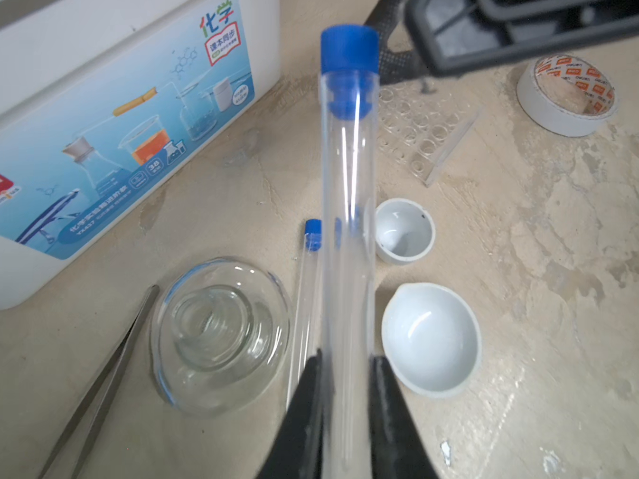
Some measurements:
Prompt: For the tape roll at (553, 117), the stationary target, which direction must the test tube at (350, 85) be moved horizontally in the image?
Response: right

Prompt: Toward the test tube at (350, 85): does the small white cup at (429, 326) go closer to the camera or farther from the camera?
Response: closer

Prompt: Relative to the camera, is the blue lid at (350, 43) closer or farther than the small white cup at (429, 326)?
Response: closer

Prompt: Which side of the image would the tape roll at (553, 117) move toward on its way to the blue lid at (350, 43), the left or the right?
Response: left

